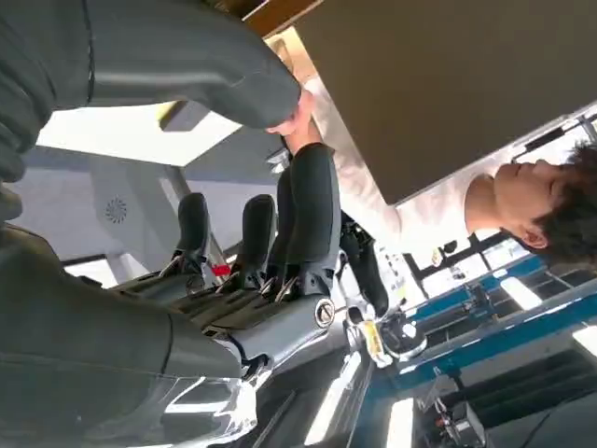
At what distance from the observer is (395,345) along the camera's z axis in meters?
2.15

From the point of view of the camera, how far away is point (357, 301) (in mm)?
2002

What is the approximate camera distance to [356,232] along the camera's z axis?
2.18 meters

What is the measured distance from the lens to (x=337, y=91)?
1.130 feet

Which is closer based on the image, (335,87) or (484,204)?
(335,87)

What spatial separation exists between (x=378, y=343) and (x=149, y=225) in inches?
52.86

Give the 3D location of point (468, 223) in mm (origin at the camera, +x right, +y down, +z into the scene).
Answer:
(392, -1, 927)

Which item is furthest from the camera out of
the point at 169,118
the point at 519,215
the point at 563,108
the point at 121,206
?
the point at 121,206

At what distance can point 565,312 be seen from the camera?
4168mm

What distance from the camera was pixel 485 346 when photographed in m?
4.34

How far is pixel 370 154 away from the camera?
0.32m

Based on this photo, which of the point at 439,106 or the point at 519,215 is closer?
the point at 439,106

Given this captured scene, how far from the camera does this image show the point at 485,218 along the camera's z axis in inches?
35.69

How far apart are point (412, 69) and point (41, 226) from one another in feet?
9.87

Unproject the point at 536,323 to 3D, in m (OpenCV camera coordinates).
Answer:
(2.514, 1.049, 4.221)

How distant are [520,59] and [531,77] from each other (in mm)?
18

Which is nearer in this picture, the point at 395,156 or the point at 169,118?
the point at 395,156

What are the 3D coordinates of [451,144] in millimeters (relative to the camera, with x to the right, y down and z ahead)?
(112, -58, 294)

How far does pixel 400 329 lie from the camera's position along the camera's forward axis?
7.110 ft

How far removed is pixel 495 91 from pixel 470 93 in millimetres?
17

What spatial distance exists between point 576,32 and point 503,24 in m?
0.05

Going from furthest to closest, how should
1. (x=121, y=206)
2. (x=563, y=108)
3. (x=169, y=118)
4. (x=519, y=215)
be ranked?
(x=121, y=206)
(x=519, y=215)
(x=169, y=118)
(x=563, y=108)

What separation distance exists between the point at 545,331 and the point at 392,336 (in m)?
2.95
